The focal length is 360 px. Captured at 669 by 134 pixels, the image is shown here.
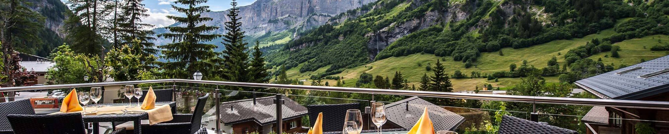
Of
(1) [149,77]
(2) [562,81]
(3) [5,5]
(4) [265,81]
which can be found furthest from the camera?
(2) [562,81]

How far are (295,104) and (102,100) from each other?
103 inches

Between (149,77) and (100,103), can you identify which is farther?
(149,77)

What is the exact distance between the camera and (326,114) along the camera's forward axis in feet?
9.96

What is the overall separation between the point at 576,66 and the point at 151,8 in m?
77.0

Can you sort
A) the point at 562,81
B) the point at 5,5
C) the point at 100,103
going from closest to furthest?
the point at 100,103, the point at 5,5, the point at 562,81

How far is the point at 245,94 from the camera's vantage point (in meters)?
4.48

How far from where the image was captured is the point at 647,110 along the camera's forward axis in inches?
89.9

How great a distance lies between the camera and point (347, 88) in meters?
3.58

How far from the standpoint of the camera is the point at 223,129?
4.80 meters

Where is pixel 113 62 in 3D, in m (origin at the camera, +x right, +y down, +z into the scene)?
(-11.17, -0.23, 18.23)

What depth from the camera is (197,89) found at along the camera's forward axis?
203 inches

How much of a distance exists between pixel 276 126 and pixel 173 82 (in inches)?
128

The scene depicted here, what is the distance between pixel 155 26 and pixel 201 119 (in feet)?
109

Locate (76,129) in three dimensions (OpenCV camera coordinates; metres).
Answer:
(-1.88, 0.46, 2.62)

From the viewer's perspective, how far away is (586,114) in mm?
2602

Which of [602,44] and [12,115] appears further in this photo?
[602,44]

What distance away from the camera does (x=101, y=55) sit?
1169 inches

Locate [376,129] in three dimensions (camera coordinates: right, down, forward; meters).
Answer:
(0.31, 0.47, 2.73)

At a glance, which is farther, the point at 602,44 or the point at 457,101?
the point at 602,44

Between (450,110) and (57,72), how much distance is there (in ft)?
106

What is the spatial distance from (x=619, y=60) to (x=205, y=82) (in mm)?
89422

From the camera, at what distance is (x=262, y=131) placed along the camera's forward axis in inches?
179
